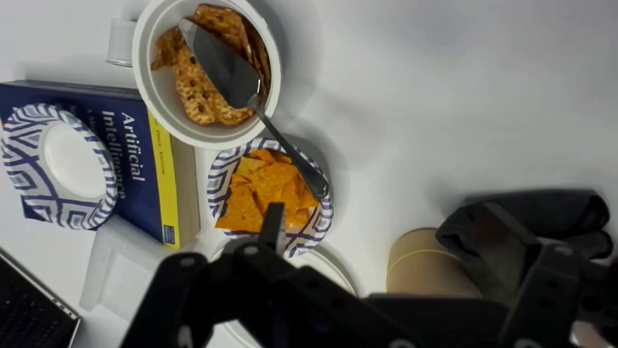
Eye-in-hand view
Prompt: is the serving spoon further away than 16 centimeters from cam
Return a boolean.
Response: True

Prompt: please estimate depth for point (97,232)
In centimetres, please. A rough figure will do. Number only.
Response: 42

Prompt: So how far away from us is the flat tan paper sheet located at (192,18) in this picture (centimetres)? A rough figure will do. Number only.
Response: Not in view.

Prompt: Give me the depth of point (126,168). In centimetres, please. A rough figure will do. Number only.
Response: 42

